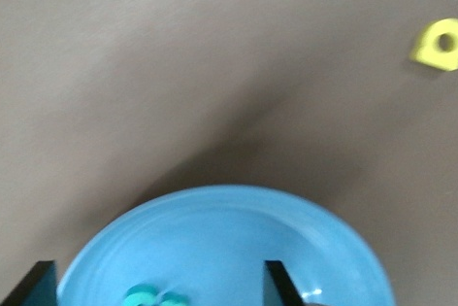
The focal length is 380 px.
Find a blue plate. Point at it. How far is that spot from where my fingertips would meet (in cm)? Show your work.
Where the fingertips would meet: pixel (160, 270), depth ~ 16.4 cm
Blue plate: pixel (199, 243), depth ~ 21.9 cm
Forward = object depth - fingertip depth = 21.9 - 16.4 = 5.5 cm
Right of the fingertips ~ 1.9 cm
Down from the fingertips ~ 0.5 cm
Total distance = sqrt(forward**2 + right**2 + down**2) = sqrt(5.5**2 + 1.9**2 + 0.5**2) = 5.8 cm
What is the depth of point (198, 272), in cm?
22.4
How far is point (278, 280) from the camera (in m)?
0.133
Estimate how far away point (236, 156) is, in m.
0.216
